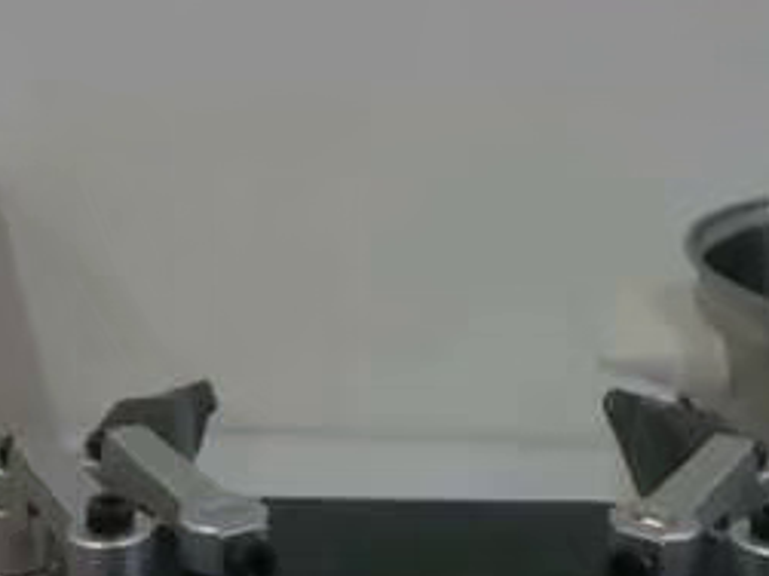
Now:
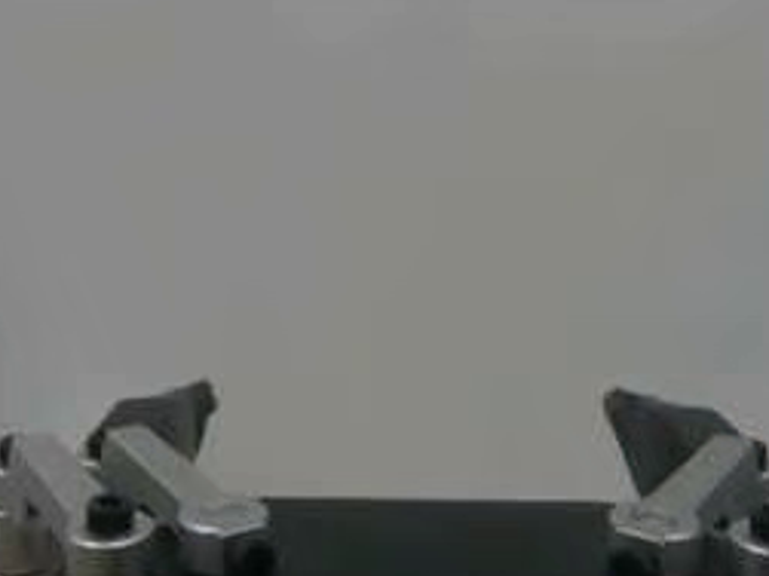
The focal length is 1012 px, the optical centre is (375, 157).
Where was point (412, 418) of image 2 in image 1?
[269, 116]
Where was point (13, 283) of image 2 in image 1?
out of view
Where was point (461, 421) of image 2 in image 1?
[315, 123]
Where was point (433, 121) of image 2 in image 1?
out of view
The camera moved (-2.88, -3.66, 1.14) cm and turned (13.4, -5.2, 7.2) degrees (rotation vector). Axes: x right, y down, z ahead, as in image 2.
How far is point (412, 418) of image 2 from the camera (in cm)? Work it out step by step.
Same point in image 1: (269, 116)
Lens distortion: small
With the camera's turn undone = (269, 116) rotated by (-13.4, 5.2, -7.2) degrees = (371, 362)
Parallax in y = 362 - 418 = -56 px
Pixels from centre = 362 - 157 = 205 px
Depth = (focal length · move down - pixels from centre · move ahead) / parallax = (1012 · (-3.66) - 205 · 1.14) / (-56) = (-3703.92 - 233.7) / (-56) = -3937.62 / (-56) = 70.3 cm
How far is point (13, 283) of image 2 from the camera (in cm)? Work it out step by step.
Same point in image 1: out of view, so can't triangulate
Depth by eye ≈ 80.3 cm
